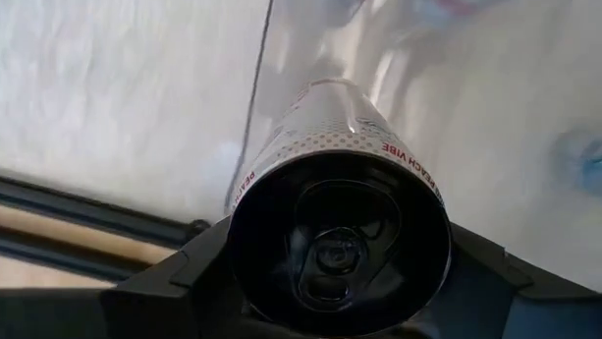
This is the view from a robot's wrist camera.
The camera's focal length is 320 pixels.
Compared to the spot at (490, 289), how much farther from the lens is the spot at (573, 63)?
20.7 cm, approximately.
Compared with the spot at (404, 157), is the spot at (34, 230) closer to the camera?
nope
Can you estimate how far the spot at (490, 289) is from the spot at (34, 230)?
Close to 41.9 cm.
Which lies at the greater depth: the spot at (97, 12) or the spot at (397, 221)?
The spot at (97, 12) is more distant.
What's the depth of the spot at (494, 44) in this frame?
The spot at (494, 44) sits about 27.1 cm away.
